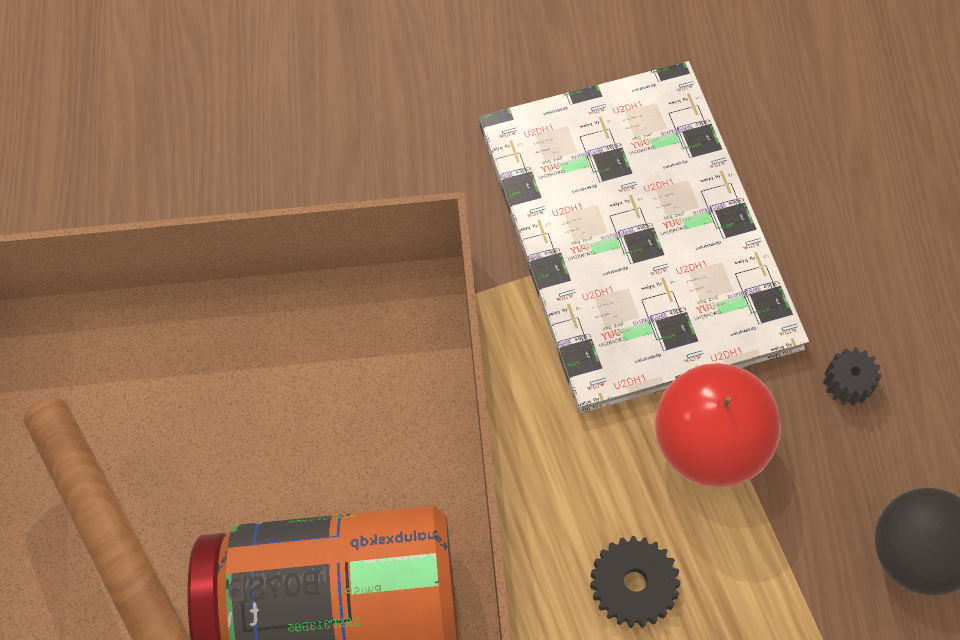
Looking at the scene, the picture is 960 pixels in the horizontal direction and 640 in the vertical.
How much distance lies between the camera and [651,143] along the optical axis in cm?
83.8

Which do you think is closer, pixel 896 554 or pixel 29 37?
pixel 896 554

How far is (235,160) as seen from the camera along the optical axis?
85.4 cm

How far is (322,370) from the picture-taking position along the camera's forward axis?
2.592 feet

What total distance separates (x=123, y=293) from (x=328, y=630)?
0.273m

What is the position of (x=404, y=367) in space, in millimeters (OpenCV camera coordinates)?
(-45, 28, 790)

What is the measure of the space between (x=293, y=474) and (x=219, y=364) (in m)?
0.083

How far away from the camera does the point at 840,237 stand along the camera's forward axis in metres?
0.823

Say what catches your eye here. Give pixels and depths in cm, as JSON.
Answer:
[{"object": "gear", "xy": [852, 376], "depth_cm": 76.6}]

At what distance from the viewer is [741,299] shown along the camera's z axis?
793 mm

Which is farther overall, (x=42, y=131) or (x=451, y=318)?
(x=42, y=131)

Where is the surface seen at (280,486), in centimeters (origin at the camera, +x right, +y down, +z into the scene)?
(-11.3, 9.5, 76.2)

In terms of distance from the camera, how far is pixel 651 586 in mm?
728

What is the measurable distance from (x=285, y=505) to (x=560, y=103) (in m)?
0.306

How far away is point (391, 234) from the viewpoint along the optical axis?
30.88 inches

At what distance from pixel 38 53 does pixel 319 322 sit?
0.281m

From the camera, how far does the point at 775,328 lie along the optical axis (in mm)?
785

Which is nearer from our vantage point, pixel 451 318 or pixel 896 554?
pixel 896 554
